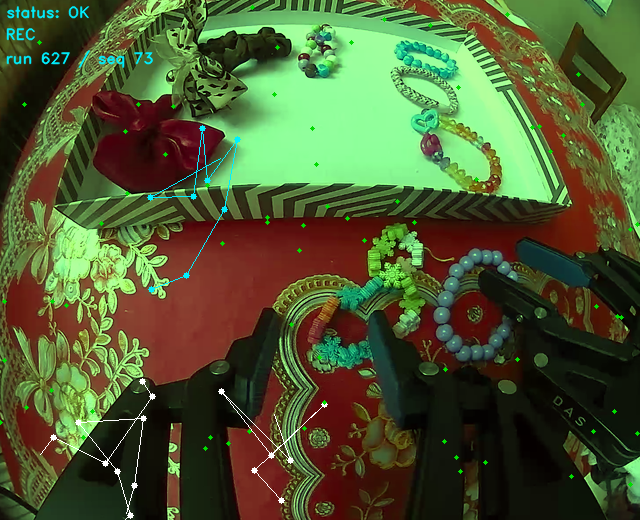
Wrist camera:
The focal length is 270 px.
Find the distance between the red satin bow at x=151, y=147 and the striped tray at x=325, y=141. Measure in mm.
104 mm.

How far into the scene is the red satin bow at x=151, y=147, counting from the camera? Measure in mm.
120 mm.

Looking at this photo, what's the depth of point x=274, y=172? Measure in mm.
147 mm.

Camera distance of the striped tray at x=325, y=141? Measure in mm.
157 mm.

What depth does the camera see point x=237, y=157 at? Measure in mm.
147 mm.

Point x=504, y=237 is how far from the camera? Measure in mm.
158 mm.

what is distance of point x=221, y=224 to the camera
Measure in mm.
139 mm.

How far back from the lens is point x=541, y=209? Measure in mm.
133 mm.

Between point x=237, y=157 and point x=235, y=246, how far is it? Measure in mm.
55 mm.

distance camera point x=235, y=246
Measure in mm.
137 mm.

